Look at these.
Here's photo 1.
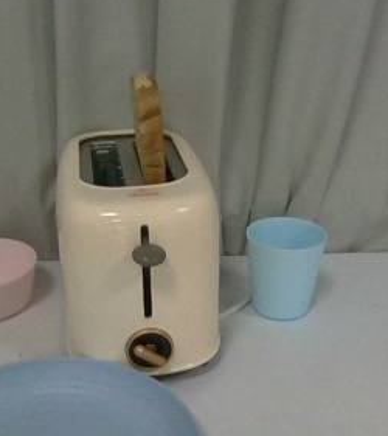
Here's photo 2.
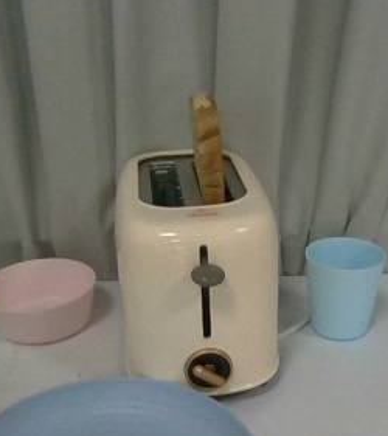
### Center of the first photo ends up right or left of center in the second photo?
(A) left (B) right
B

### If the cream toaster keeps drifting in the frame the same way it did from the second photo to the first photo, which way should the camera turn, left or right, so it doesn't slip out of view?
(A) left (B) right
A

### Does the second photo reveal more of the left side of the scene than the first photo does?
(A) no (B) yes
B

